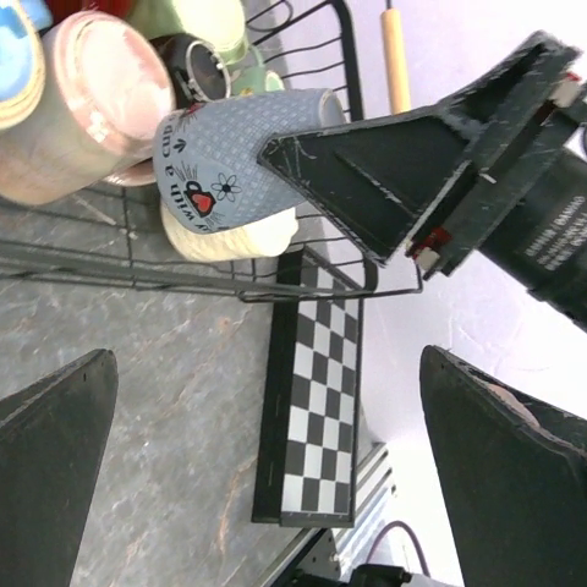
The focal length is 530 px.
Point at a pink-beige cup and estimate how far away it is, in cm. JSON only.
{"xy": [82, 140], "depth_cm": 28.7}
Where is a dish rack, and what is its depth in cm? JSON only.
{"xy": [82, 232], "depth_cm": 42.5}
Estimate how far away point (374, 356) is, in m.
0.802
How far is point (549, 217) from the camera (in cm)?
20.9
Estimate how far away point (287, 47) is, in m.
0.744
